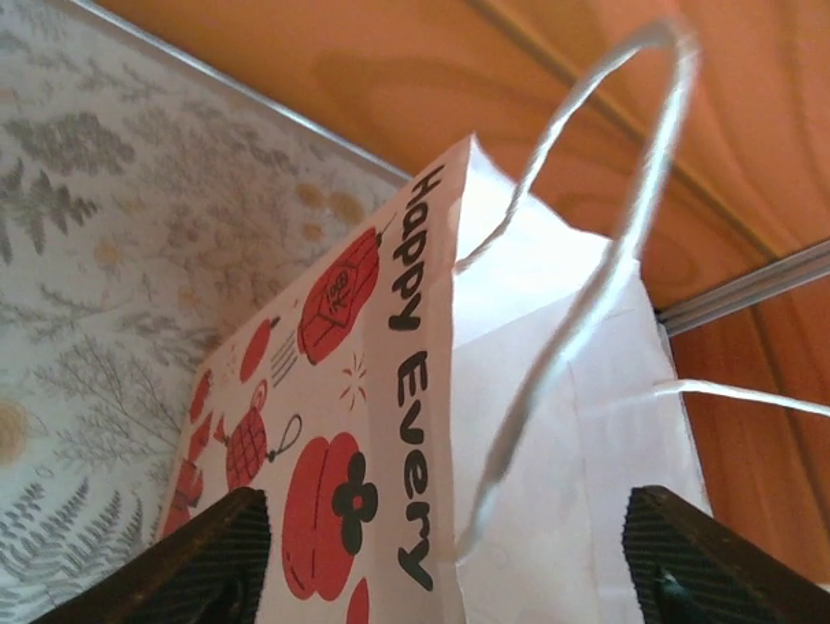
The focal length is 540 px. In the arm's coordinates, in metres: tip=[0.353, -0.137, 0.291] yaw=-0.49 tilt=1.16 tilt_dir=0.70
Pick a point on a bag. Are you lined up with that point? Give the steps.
Bag: pixel (354, 403)
Spot straight below the gripper: (96, 606)
Gap right in the image ≈ 0.020 m
Gap up in the image ≈ 0.050 m
Image right, in the arm's axes = (cos(yaw), sin(yaw)) = (cos(-0.49), sin(-0.49)) = (0.882, -0.471)
Image up, in the arm's axes = (-sin(yaw), cos(yaw)) = (0.471, 0.882)
Move = gap right × image right + gap up × image up = 0.020 × (0.882, -0.471) + 0.050 × (0.471, 0.882) = (0.041, 0.035) m
Goal = tip + move = (0.353, -0.137) + (0.041, 0.035) = (0.394, -0.102) m
Length of the move = √(0.041² + 0.035²) = 0.054 m
Lined up (within 0.02 m)? 0.054 ≥ 0.02, so no
